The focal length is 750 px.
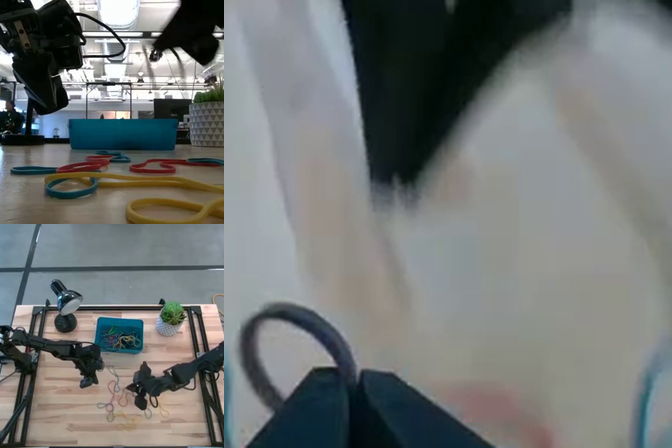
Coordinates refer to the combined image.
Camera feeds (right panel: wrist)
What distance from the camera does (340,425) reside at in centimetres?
8.4

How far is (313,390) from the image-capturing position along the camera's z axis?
9.4 cm

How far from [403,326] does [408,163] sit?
0.275 ft

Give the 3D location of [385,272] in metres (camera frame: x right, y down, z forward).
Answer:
(-0.028, 0.021, 0.327)

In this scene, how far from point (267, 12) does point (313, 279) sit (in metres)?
0.199

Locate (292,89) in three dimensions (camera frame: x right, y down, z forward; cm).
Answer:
(-8.4, -7.2, 40.3)

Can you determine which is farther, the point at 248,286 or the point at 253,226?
the point at 253,226

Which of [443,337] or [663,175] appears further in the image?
[663,175]

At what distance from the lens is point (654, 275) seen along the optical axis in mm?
321

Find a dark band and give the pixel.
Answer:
(302, 339)

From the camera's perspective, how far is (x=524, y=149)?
1.201 ft

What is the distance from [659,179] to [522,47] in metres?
0.134

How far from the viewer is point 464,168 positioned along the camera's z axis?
1.186ft

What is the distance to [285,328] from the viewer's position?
1.024 ft

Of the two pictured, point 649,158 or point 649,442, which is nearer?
point 649,442

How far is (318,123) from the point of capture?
38.5cm

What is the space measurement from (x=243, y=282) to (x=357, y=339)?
2.41 inches

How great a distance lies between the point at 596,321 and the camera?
1.011 feet
